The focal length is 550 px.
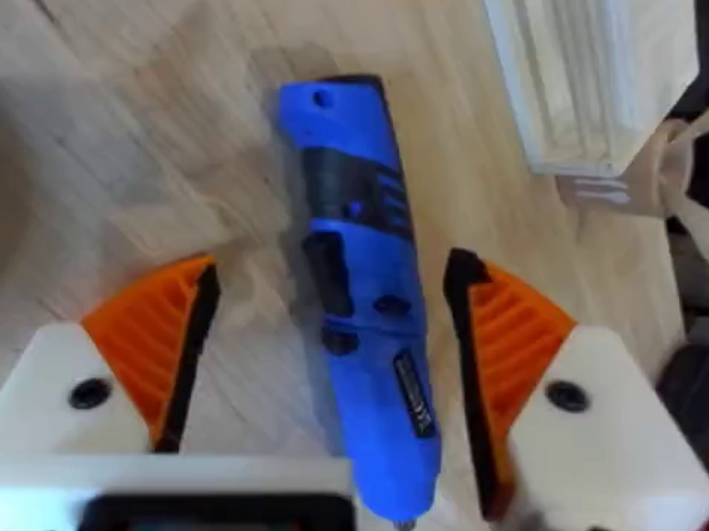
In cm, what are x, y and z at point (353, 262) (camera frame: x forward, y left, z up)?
(20.1, 0.1, 0.1)

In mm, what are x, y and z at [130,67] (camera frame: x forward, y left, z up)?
(178, 76, 67)

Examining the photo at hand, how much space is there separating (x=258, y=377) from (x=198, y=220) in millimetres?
76

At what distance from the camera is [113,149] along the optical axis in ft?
0.587

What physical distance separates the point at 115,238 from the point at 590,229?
1.232 feet

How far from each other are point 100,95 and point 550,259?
1.082 feet

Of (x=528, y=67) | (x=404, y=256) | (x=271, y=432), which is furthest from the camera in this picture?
(x=528, y=67)

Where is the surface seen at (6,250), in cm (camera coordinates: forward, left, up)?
(16.2, 10.8, 0.5)

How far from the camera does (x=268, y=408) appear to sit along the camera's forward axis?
0.247 meters

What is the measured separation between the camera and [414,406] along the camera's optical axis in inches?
8.54

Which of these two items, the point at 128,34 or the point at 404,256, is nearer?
the point at 128,34

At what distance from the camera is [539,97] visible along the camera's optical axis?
32.9 centimetres

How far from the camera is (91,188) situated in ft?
0.578

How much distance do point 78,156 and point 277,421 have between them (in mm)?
145

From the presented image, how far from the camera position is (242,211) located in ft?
0.721

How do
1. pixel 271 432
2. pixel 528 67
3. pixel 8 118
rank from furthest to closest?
pixel 528 67
pixel 271 432
pixel 8 118

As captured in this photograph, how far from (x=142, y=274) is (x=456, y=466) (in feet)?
0.852

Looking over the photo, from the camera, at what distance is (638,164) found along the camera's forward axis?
0.334 metres

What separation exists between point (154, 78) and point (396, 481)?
17.9 cm

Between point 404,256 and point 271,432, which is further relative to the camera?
point 271,432

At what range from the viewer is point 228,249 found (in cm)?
21.8

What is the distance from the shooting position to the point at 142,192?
0.620ft
